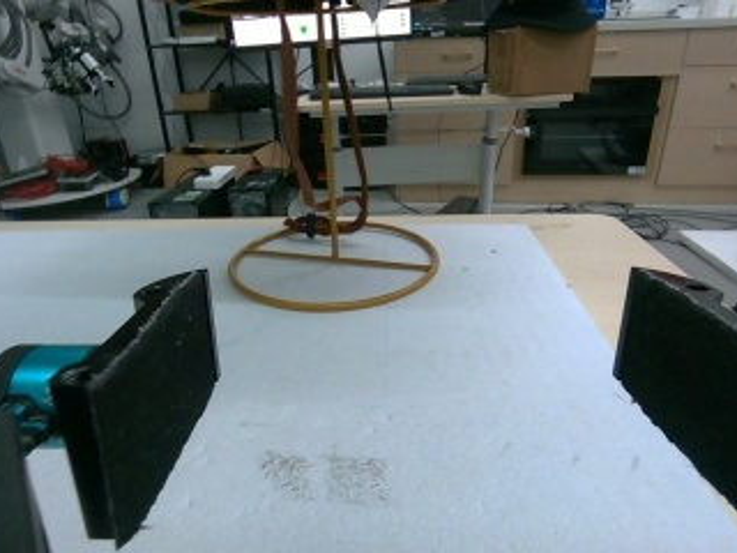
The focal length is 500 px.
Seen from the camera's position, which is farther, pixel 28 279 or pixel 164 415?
pixel 28 279

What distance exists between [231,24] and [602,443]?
177.4 centimetres

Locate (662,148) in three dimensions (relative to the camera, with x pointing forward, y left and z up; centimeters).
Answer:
(246.8, -144.7, 63.1)

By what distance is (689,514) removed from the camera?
178 millimetres

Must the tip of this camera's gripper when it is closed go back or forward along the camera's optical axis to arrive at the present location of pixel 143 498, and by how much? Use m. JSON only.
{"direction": "back", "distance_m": 0.040}

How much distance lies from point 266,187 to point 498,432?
5.668 ft

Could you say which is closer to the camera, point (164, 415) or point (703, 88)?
point (164, 415)

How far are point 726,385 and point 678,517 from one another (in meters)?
0.136

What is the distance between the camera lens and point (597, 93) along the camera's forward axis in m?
2.440

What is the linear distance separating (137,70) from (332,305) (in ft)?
11.160

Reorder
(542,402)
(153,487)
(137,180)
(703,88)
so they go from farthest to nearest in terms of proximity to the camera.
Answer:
(137,180) > (703,88) > (542,402) > (153,487)

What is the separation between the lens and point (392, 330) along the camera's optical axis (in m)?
0.299

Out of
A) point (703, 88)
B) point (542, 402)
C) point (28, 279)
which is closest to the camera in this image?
point (542, 402)

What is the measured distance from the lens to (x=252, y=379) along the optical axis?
260 mm

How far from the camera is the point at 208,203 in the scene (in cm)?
167.5

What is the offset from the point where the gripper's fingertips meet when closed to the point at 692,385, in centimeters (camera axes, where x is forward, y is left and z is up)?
(-3.0, -4.6, -1.2)

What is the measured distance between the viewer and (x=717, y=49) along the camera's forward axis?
2.272 m

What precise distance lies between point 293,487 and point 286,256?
23.4cm

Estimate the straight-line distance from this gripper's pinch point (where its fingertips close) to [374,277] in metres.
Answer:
0.252

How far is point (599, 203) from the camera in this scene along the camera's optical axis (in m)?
2.589

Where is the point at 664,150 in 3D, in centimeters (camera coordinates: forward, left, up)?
(247.1, -146.0, 62.0)

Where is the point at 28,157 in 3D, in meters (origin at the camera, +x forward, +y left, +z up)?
(2.740, 1.888, 0.660)

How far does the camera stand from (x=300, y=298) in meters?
0.340

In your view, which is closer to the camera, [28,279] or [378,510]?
[378,510]

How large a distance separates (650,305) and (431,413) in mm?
152

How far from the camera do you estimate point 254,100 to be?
3059 millimetres

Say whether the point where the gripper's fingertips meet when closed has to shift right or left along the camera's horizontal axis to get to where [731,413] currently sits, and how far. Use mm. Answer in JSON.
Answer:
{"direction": "right", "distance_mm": 46}
